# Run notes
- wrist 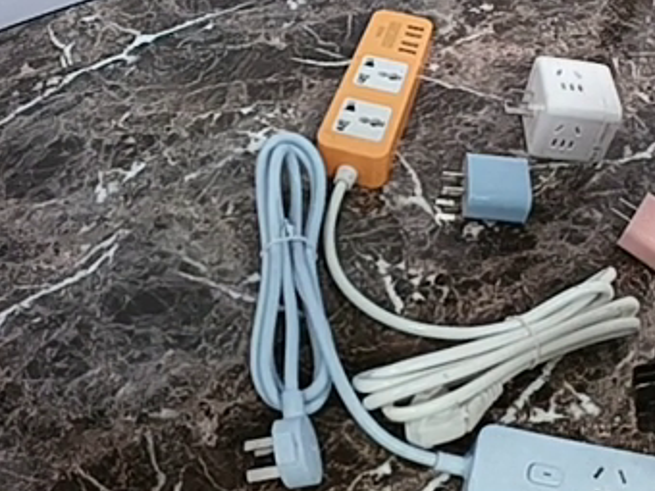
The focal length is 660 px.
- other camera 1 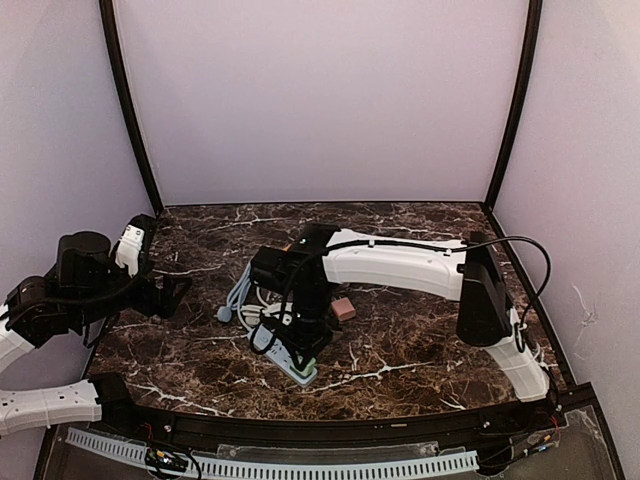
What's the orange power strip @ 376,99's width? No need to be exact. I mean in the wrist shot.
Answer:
~5 centimetres
